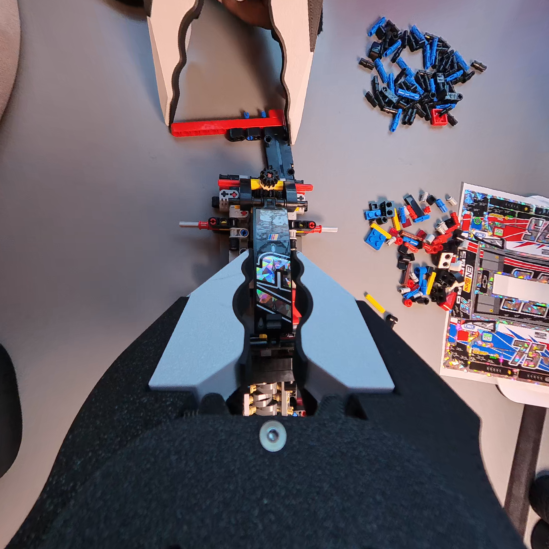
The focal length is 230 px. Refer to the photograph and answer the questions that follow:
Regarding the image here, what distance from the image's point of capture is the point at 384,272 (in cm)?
23.1

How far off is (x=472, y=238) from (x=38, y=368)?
0.418 m

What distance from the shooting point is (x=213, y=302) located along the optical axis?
3.63 inches

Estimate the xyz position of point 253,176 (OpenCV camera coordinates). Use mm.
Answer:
(-20, -92, 216)

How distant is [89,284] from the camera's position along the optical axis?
190mm

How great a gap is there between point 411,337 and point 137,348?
24.4 cm

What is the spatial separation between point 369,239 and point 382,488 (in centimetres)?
21.2

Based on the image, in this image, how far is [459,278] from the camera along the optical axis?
9.21 inches

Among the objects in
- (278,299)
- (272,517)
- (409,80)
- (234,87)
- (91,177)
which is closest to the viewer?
(272,517)

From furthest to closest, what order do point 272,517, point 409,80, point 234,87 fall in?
point 409,80, point 234,87, point 272,517

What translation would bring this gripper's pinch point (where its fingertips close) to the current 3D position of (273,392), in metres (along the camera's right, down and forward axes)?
(-0.001, 0.099, 0.013)

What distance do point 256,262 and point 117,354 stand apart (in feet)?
0.484

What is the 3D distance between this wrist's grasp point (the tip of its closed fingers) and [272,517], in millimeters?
126

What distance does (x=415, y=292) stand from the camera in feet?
0.751

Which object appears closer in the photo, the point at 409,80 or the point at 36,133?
the point at 36,133

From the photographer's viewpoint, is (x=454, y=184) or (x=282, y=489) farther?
(x=454, y=184)

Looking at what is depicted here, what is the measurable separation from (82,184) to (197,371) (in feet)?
0.706

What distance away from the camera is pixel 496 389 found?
24.2 cm

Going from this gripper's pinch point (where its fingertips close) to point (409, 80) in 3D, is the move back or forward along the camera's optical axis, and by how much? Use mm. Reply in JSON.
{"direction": "forward", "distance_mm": 88}

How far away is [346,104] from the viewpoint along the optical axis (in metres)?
0.234

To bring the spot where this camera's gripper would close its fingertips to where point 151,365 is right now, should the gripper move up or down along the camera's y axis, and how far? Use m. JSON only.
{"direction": "down", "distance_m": 0.041}

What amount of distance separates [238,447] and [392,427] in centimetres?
3.6

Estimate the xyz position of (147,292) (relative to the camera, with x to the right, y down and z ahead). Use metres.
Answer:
(-0.109, 0.015, 0.197)

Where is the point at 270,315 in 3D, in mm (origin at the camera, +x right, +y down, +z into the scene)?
(-2, 25, 140)

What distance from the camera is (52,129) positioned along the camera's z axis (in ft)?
0.629

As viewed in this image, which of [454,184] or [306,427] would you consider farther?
[454,184]

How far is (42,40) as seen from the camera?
0.636 ft
